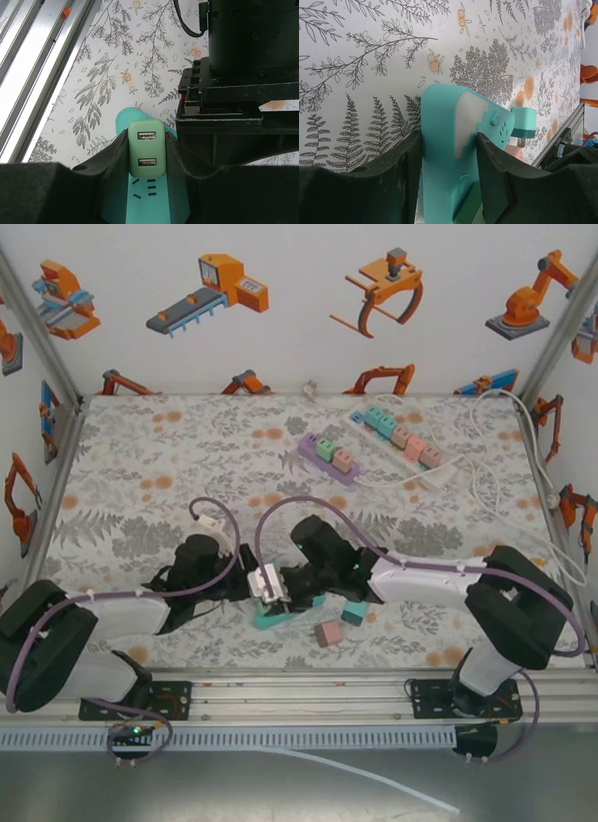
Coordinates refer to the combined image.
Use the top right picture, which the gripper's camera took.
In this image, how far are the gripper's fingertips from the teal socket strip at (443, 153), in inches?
0.9 in
